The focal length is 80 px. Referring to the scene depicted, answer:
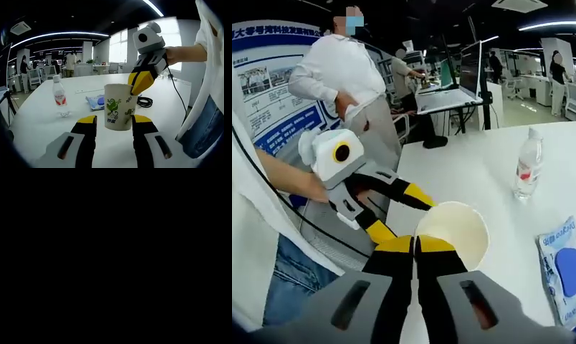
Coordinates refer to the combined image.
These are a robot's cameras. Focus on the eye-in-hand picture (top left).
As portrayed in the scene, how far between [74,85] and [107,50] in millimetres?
4814

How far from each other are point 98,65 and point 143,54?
12.236 ft

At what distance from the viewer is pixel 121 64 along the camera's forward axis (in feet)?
12.252

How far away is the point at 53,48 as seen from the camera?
4046 millimetres

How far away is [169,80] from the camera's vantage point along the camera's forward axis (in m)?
1.004

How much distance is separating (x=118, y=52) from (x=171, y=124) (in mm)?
4197

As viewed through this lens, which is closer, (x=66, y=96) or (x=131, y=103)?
(x=131, y=103)

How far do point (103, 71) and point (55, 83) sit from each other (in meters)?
3.532

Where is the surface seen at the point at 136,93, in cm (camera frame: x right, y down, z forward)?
(4.1, 1.6, 12.5)

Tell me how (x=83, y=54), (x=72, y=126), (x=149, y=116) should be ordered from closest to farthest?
(x=72, y=126) → (x=149, y=116) → (x=83, y=54)

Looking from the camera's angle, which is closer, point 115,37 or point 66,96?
point 66,96

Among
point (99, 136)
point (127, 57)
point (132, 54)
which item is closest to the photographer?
point (99, 136)

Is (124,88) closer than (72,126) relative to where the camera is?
Yes

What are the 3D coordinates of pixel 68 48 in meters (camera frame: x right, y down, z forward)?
(-3.494, -2.787, 4.897)

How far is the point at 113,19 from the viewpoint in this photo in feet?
8.261

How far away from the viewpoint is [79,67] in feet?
5.405

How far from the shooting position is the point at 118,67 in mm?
3271

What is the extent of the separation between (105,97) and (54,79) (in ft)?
0.727

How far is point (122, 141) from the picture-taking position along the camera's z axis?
185 millimetres

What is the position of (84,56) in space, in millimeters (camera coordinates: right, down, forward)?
(-2142, -2080, 5379)

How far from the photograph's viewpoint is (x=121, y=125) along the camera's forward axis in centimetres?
12.0

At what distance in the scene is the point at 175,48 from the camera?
0.161 metres

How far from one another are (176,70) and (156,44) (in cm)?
231.1
